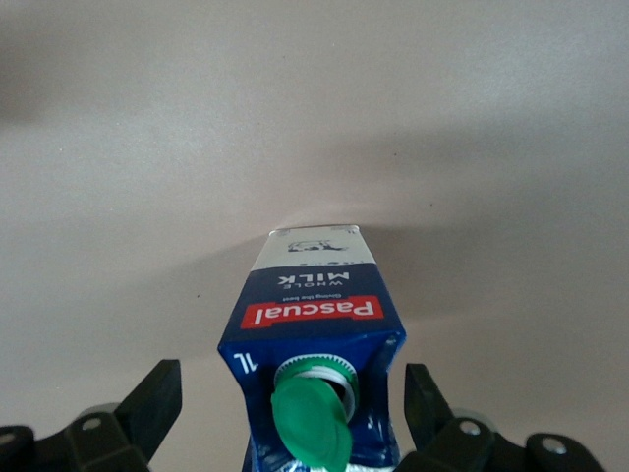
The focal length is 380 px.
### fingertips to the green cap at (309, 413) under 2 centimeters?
no

